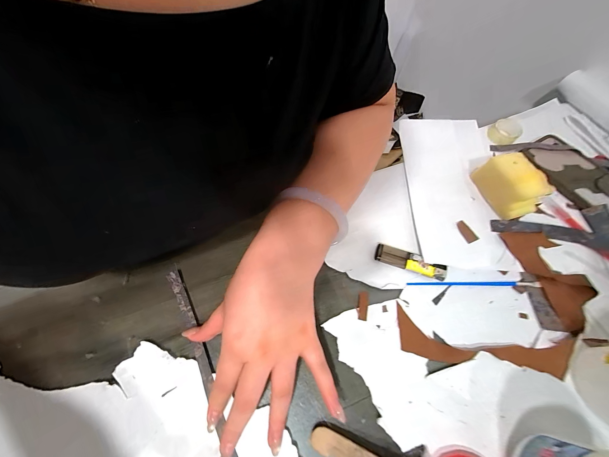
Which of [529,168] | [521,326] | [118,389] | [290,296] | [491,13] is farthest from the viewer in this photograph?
[491,13]

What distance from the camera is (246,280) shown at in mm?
224

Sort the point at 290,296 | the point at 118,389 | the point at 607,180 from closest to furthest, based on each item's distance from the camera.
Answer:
1. the point at 290,296
2. the point at 118,389
3. the point at 607,180

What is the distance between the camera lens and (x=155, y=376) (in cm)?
25.5

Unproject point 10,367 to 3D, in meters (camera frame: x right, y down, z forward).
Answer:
(-0.290, 0.138, 0.255)

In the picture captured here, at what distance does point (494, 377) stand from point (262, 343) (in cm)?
23.2

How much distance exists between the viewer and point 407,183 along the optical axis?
1.193ft

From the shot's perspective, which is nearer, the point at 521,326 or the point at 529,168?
the point at 521,326

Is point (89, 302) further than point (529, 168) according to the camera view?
No

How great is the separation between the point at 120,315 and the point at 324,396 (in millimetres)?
233

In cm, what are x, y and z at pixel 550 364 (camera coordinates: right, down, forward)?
(24.7, 13.7, 26.1)

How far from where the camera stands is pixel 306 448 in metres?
0.23

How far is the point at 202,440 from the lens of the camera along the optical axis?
9.14 inches

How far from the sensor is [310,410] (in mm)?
246

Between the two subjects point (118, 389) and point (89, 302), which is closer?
point (118, 389)

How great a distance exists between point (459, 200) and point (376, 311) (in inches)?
7.65

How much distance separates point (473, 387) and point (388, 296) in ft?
0.37

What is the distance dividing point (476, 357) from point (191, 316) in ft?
0.98

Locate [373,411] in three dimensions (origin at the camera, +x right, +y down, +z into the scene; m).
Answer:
(0.066, 0.175, 0.247)

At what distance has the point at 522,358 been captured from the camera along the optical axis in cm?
26.2

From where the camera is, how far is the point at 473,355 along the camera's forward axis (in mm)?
261

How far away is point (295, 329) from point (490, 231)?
0.910 ft

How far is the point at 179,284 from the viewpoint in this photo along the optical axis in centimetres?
29.6
